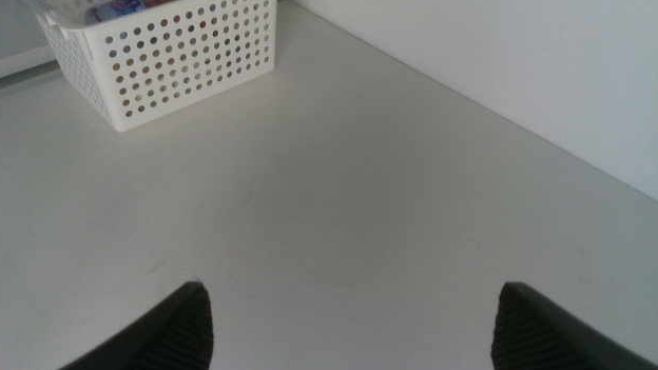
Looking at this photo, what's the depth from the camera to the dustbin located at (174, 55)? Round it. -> around 55 cm
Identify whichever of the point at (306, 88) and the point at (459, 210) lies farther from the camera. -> the point at (306, 88)
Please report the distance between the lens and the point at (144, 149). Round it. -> around 57 cm
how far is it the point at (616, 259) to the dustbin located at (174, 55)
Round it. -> around 53 cm
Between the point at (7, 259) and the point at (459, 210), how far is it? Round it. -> around 46 cm
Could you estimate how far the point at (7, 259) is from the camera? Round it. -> around 45 cm
